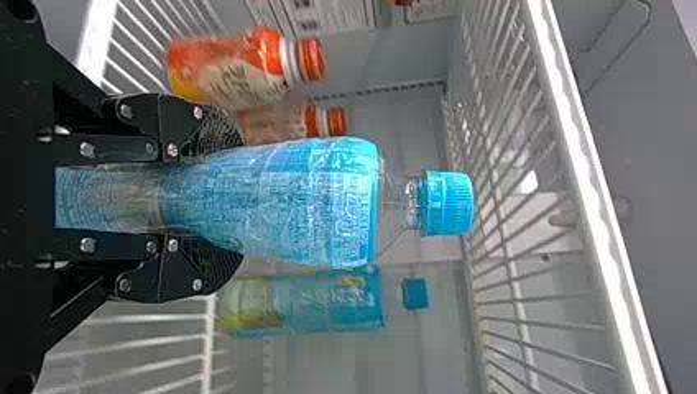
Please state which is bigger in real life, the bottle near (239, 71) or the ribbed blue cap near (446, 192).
bottle
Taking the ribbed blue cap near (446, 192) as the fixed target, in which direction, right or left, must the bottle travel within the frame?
right
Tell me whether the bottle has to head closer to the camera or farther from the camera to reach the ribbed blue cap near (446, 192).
closer
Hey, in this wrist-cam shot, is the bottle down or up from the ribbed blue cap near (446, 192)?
up
